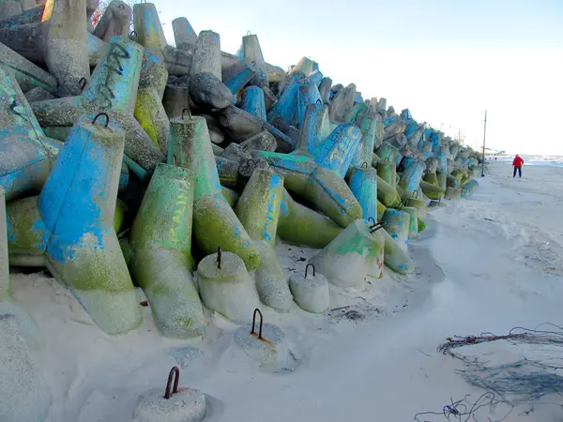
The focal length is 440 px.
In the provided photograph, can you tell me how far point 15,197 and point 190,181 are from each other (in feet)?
2.67

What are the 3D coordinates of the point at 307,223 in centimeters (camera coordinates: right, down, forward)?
(19, 9, 330)

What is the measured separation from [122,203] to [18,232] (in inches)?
23.3

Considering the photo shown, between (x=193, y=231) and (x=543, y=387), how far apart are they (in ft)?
5.83

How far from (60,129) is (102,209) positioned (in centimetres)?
106

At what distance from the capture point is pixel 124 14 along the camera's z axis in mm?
4539

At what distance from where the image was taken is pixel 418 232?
15.6ft

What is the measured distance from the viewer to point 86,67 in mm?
3527

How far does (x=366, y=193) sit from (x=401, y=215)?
1.16ft

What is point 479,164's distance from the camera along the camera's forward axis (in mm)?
15180

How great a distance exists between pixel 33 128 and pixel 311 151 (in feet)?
7.39

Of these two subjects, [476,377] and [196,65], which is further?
[196,65]

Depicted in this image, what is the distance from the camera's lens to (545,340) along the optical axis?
220cm

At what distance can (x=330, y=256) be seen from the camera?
9.57 feet

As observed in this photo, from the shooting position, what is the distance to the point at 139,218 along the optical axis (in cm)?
233

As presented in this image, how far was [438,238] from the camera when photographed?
14.9 ft

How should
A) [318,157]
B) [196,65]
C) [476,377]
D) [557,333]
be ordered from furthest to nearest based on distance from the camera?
[196,65] > [318,157] > [557,333] > [476,377]

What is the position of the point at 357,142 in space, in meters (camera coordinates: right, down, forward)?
(0.69, -0.62, 4.01)

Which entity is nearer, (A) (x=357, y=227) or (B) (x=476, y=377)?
(B) (x=476, y=377)

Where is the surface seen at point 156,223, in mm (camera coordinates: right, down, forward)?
(-643, 65, 2281)

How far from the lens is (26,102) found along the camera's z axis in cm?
240

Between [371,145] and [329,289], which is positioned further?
[371,145]

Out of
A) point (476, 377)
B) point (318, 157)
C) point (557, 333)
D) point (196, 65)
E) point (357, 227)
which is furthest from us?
point (196, 65)
